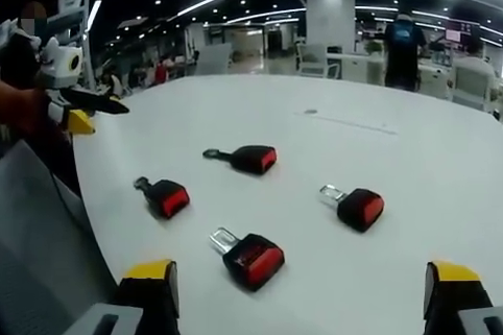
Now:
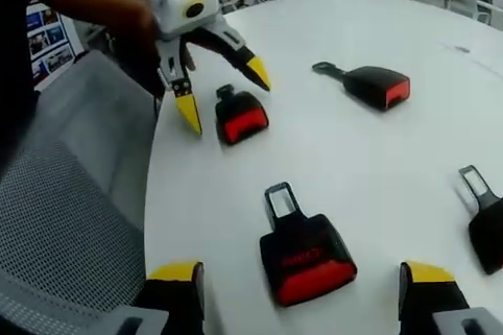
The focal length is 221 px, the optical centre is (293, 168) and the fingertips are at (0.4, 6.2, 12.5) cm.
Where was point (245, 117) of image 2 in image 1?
[176, 195]
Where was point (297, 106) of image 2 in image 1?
[203, 186]
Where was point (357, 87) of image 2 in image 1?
[240, 162]
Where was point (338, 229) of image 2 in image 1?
[263, 236]
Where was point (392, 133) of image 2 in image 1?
[271, 186]
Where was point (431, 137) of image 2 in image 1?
[297, 179]
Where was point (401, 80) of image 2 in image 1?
[269, 150]
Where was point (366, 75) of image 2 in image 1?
[245, 153]
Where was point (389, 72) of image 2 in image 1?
[260, 147]
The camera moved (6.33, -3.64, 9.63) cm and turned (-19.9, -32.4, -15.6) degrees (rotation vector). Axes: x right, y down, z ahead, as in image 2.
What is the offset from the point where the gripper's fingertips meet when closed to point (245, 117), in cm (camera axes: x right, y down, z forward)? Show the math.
Match in image 1: (176, 195)
Lens distortion: too large to triangulate
Estimated depth ≈ 21.4 cm
Right of the camera ≈ -4.8 cm
Down from the camera ≈ -5.2 cm
Offset = (right, down, depth) - fingertips = (-4.8, -5.2, 21.4) - (0.4, 6.2, 12.5) = (-5.2, -11.4, 8.9) cm
Would the fingertips close on that exact spot? no
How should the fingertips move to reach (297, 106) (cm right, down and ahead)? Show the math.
Match in image 1: (203, 186)
Lens distortion: too large to triangulate
Estimated depth ≈ 25.2 cm
Right of the camera ≈ 0.5 cm
Down from the camera ≈ -7.3 cm
Offset = (right, down, depth) - fingertips = (0.5, -7.3, 25.2) - (0.4, 6.2, 12.5) = (0.1, -13.5, 12.7) cm
Would the fingertips close on that exact spot? no
